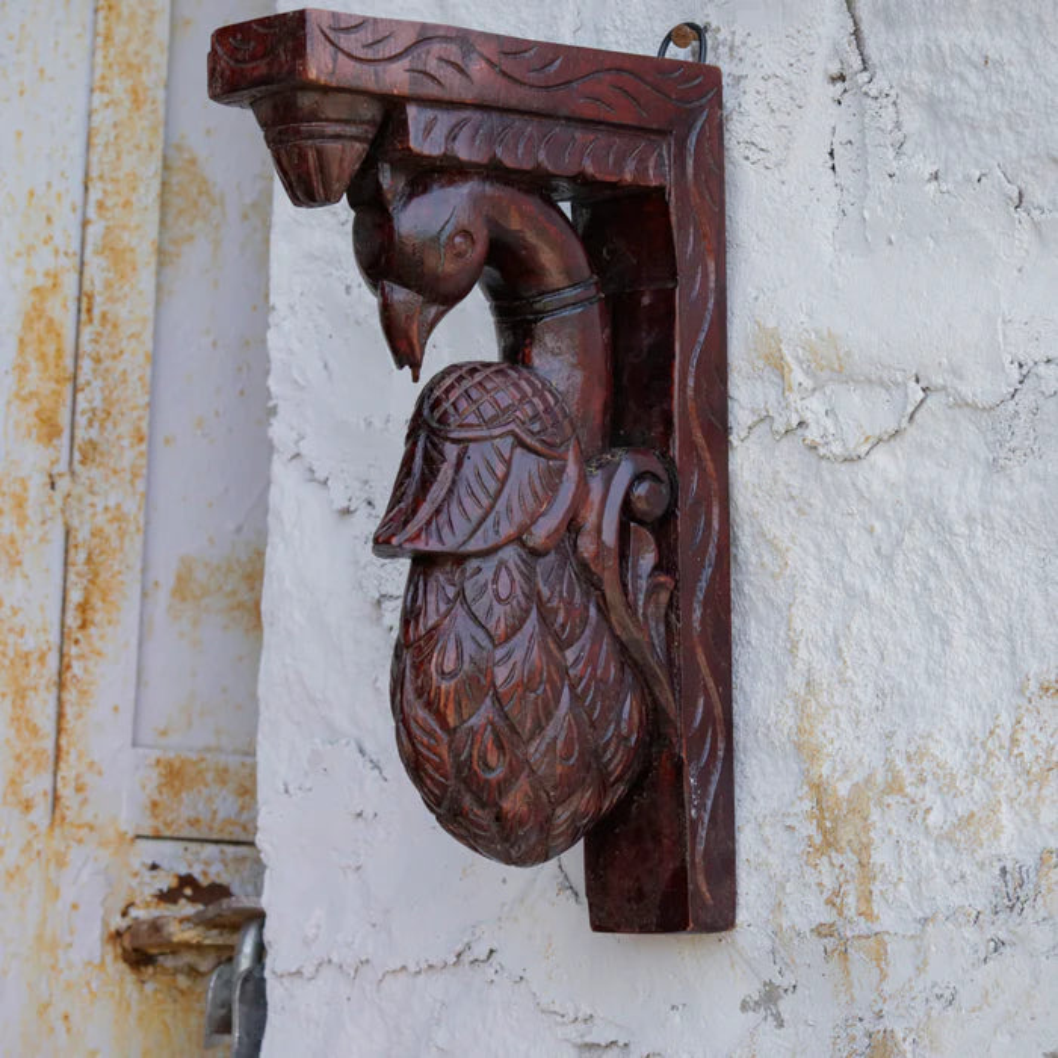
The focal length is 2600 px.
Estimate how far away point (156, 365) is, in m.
1.483
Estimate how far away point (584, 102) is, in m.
1.061
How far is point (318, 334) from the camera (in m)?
1.320
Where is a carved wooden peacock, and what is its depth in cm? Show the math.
Pixel: (511, 528)
Edges: (475, 177), (547, 854)
Size in pixels = √((547 - 475)² + (854 - 177)²) = 681 px
Physical size ≈ 27.5 cm
Depth = focal length × physical size / size in pixels = 2600 × 27.5 / 681 = 105.0 cm
